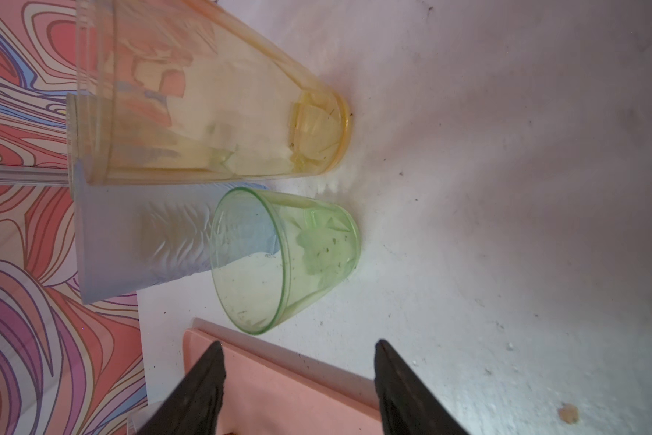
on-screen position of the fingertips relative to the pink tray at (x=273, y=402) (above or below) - above
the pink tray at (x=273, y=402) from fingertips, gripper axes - 0.7 in left, then 6.8 in down, then 3.0 in forward
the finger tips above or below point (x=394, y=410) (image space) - above
